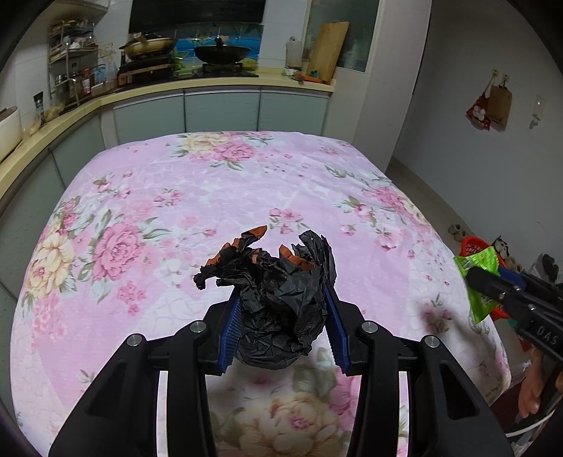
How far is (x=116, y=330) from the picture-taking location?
0.140 m

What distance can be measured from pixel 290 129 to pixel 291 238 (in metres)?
1.008

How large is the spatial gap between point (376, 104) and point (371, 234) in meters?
0.866

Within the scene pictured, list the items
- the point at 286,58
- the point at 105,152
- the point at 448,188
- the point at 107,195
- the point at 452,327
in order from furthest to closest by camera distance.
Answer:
the point at 448,188, the point at 286,58, the point at 105,152, the point at 107,195, the point at 452,327

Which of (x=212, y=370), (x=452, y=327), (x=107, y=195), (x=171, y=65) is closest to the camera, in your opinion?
(x=212, y=370)

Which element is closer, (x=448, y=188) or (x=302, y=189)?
(x=302, y=189)

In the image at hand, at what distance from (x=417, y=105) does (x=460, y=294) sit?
241.3 centimetres

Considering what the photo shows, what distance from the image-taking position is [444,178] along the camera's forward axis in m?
1.664

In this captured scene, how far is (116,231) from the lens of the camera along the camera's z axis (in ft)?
0.700

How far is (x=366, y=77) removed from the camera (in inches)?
28.24

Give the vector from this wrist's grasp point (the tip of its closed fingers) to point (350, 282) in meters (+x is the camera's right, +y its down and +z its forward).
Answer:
(0.074, 0.017, 0.088)

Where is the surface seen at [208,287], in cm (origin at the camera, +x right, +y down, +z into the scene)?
(-6.9, 5.1, 19.2)

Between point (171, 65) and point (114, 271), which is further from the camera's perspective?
point (171, 65)

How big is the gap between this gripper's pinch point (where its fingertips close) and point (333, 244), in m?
0.141

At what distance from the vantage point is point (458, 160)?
1451 mm

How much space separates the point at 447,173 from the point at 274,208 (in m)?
2.188

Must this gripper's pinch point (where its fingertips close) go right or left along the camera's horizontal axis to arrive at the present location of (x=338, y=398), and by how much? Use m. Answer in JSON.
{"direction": "right", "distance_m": 0.046}

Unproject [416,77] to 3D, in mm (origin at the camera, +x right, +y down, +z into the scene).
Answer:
(680, -788, 715)

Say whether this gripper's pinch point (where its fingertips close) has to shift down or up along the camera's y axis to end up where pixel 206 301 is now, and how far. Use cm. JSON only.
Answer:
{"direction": "down", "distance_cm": 2.6}

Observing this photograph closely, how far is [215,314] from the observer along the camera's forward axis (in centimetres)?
8.5

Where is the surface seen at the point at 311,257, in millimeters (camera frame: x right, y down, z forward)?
(19, 15, 134)

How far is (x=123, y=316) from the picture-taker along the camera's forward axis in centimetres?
15.2

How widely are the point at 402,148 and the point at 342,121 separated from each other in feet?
5.368

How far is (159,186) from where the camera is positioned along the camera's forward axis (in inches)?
11.32

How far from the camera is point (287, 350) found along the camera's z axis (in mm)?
96

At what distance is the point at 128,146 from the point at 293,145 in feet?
1.201

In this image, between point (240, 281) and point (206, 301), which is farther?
point (206, 301)
